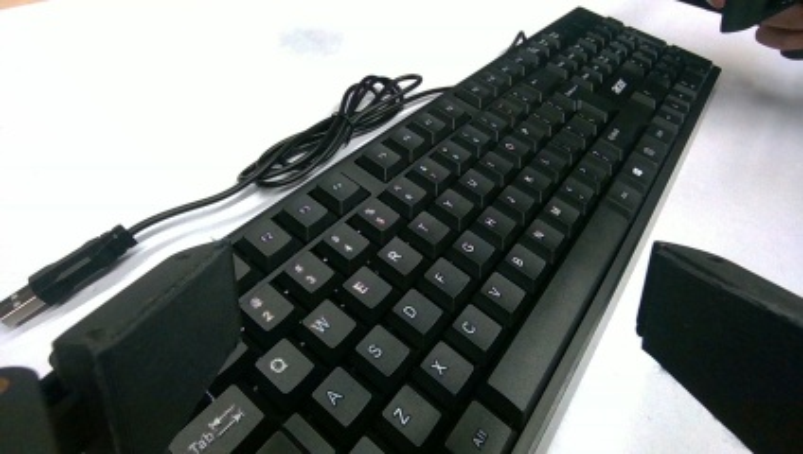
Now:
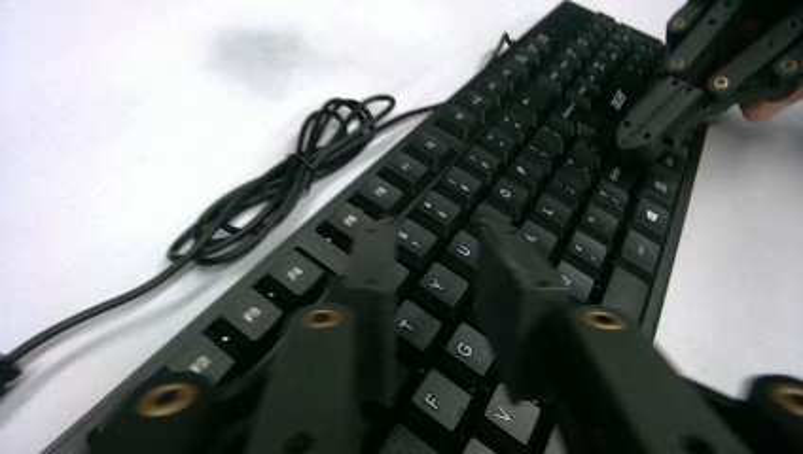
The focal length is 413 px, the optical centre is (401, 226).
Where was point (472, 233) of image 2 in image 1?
[480, 171]
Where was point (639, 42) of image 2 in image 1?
[644, 42]
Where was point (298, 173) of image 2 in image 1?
[340, 127]
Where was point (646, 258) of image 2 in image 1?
[629, 201]
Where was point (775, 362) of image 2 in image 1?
hidden
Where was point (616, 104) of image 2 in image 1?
[616, 89]
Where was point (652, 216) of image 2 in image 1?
[637, 172]
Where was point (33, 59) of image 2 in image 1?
[134, 41]
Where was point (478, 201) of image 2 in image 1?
[486, 150]
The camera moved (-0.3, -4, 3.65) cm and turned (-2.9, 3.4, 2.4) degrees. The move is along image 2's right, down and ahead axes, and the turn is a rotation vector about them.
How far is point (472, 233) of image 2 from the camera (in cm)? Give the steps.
Match in image 1: (480, 171)
Lens distortion: small
Corrected for the turn = (480, 171) rotated by (2.9, -3.4, -2.4) degrees = (453, 147)
Disparity in y = 147 − 233 = -86 px
Pixels from centre = 147 − 226 = -79 px
Depth = (focal length × move down − pixels from centre × move ahead) ÷ disparity = (413 × (-4) − (-79) × 3.65) ÷ (-86) = (-1652 − (-288.35)) ÷ (-86) = -1363.65 ÷ (-86) = 15.9 cm
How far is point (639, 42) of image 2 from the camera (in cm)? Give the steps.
Match in image 1: (644, 42)
Lens distortion: small
Corrected for the turn = (644, 42) rotated by (2.9, -3.4, -2.4) degrees = (609, 13)
Disparity in x = 609 − 639 = -30 px
Pixels from centre = 609 − 401 = 208 px
Depth = (focal length × move right − pixels from centre × move ahead) ÷ disparity = (413 × (-0.3) − 208 × 3.65) ÷ (-30) = (-123.9 − 759.2) ÷ (-30) = -883.1 ÷ (-30) = 29.4 cm
